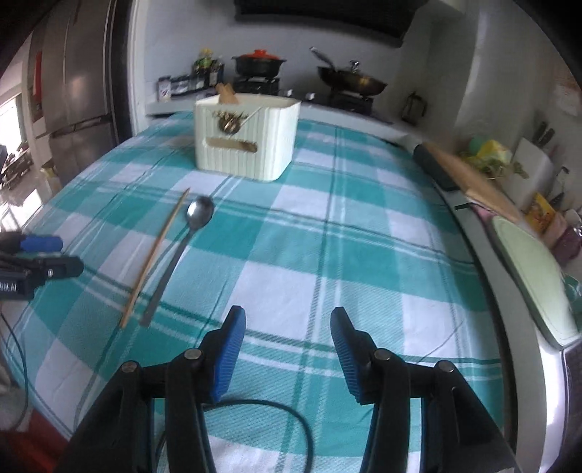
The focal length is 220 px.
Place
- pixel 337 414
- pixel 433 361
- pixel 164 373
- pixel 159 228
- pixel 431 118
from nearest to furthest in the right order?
pixel 164 373
pixel 337 414
pixel 433 361
pixel 159 228
pixel 431 118

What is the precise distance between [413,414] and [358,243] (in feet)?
0.702

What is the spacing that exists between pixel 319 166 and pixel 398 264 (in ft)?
0.852

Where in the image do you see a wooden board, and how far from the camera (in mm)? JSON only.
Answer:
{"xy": [473, 178], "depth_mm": 386}

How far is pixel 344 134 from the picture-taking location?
625mm

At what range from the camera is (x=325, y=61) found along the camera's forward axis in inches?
22.49

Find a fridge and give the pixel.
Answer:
[76,91]

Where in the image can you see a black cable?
(263, 402)

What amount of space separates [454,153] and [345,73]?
1.801ft

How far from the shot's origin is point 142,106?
631 mm

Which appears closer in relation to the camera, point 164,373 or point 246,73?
point 164,373

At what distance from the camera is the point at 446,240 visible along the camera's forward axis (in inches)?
12.48

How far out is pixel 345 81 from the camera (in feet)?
2.232

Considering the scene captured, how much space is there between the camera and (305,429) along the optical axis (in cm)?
13.0

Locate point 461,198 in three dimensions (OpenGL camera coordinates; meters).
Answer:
(0.347, 0.106, -0.338)

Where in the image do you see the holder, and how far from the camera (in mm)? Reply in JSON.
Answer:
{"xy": [247, 142], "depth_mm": 312}

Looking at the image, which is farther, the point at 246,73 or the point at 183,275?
the point at 246,73

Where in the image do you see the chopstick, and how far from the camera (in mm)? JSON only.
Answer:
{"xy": [153, 253], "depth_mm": 223}

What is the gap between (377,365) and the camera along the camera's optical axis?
7.0 cm

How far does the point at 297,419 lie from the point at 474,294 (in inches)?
11.62

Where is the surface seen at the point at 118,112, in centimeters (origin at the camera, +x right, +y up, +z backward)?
(-71.4, 59.0, -60.0)

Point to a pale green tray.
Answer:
[531, 280]

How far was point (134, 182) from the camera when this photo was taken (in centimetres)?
32.8
